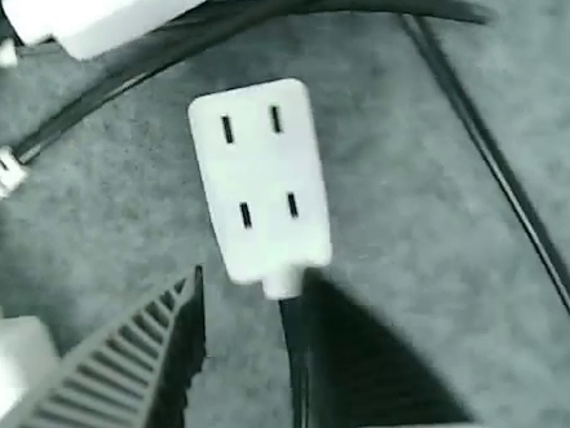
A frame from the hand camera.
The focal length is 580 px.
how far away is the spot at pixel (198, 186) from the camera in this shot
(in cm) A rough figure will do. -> 16
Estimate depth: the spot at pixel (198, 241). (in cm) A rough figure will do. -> 16
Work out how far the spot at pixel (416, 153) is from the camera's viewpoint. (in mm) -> 168
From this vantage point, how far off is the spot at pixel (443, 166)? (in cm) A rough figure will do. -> 17
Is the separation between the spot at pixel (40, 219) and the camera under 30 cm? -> yes
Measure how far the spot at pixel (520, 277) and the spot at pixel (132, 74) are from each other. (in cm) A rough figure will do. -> 13
